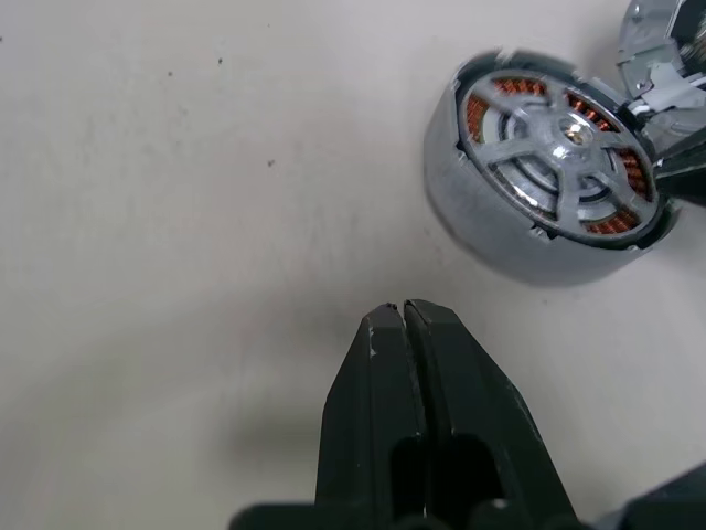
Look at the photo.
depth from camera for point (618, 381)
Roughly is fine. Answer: 0.15m
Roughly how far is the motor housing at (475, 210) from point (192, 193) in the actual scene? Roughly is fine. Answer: 0.09m
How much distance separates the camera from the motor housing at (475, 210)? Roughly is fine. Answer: 0.14m
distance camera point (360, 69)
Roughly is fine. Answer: 0.18m
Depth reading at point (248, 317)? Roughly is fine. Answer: 0.13m
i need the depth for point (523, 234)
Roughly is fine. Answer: 0.14m
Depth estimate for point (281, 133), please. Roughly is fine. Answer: 0.16m
